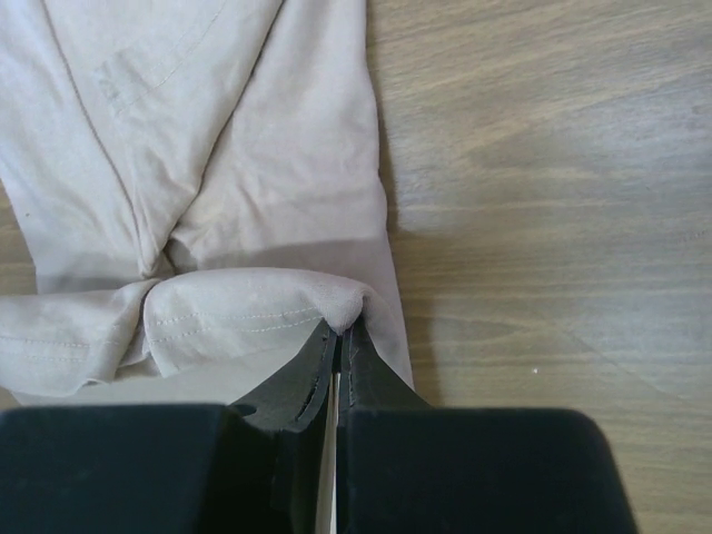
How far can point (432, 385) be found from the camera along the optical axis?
0.204m

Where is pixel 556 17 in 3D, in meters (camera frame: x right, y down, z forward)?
(0.071, -0.090, 0.154)

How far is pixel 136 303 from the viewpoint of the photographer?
197mm

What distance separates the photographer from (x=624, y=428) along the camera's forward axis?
182 mm

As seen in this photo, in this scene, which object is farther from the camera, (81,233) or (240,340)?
(81,233)

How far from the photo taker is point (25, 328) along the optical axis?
20.1 cm

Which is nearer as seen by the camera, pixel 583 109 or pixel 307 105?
pixel 583 109

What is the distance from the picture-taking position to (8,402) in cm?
30.6

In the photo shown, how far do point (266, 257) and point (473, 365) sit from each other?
0.105 metres

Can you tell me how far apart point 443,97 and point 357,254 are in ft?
0.235

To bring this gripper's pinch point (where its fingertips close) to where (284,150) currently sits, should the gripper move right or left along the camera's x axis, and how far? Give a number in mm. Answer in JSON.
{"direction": "left", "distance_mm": 27}

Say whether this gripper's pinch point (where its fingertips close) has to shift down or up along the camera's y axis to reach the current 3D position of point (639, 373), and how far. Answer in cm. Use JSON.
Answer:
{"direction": "down", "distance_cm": 2.2}

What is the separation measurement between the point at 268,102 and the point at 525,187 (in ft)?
0.365

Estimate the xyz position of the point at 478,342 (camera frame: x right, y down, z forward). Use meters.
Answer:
(0.053, 0.031, 0.192)

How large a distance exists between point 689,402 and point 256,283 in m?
0.175

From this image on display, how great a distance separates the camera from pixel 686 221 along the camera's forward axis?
0.157 meters

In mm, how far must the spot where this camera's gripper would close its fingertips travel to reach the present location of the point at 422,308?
58

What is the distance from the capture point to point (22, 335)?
0.657 feet

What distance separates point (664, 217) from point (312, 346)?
138mm

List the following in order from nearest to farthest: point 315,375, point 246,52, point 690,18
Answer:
point 315,375, point 690,18, point 246,52

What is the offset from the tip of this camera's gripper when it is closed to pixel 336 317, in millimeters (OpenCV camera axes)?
(-1, -5, -14)

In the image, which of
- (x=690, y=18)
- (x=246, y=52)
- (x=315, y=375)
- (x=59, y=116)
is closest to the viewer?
(x=315, y=375)

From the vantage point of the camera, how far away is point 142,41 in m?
0.194

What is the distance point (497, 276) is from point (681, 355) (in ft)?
0.247

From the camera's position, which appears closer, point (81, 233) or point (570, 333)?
point (570, 333)

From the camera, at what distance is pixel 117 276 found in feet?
0.764

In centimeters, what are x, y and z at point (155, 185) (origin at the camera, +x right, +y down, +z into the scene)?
(-9.2, -3.9, 19.9)
